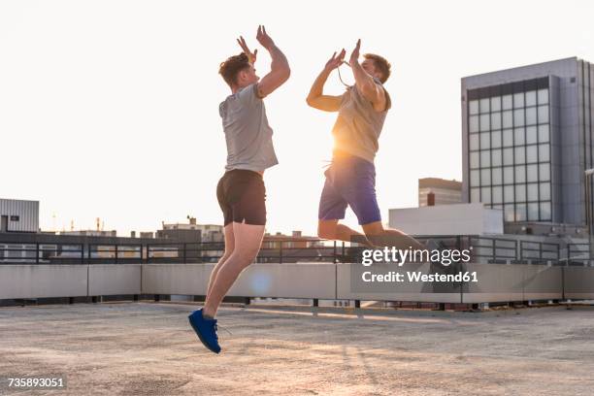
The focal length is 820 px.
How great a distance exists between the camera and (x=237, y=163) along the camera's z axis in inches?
189

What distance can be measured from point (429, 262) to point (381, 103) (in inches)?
558

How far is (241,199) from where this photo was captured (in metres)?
4.75

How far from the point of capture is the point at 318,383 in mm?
6504

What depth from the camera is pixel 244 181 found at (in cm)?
476

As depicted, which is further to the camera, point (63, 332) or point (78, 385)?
point (63, 332)

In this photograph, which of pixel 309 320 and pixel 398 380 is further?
pixel 309 320

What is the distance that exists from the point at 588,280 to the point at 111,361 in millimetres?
17197

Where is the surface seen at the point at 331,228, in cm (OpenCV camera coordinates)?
(21, 19, 510)

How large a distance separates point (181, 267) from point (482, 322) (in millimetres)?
9902

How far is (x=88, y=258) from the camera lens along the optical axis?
74.4ft

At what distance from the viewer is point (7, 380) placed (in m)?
6.54

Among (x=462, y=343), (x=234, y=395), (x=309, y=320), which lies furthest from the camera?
(x=309, y=320)

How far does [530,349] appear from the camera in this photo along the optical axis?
9.52 metres

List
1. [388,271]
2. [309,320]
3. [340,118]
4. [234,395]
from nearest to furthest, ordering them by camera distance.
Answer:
1. [340,118]
2. [234,395]
3. [309,320]
4. [388,271]

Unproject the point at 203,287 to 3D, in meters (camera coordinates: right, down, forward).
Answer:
(-2.48, 2.38, 21.72)

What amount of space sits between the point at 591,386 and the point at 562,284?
16.8 metres

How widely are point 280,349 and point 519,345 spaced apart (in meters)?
3.02

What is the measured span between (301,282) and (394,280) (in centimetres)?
268

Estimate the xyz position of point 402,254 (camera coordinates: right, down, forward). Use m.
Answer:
(2.38, 1.28, 18.56)

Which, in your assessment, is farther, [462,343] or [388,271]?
[388,271]

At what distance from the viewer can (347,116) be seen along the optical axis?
4879 mm

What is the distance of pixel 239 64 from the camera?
5.04m
